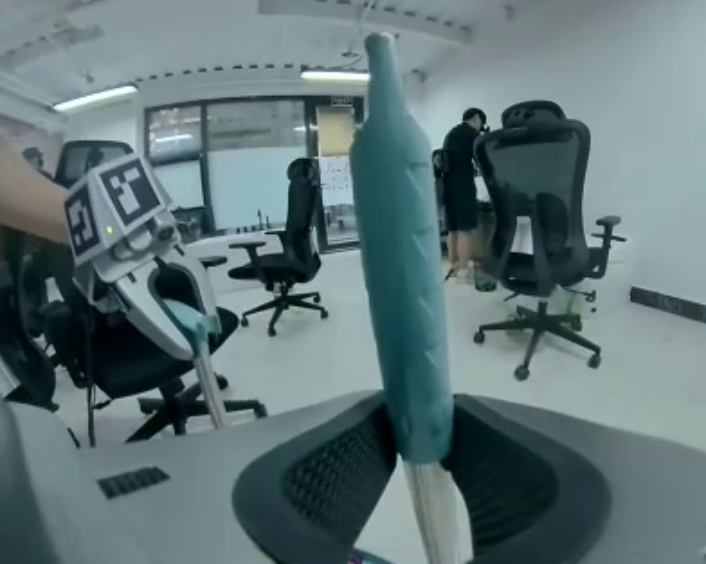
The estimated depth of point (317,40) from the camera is 2.73 m.
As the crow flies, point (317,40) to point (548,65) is 2.71 m.
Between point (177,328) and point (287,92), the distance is 4.70 m.
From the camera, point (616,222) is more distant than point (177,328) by 0.54 m.
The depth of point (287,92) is 3.79 m.
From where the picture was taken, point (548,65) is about 1.54 m away.
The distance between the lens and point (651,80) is 0.80 m.
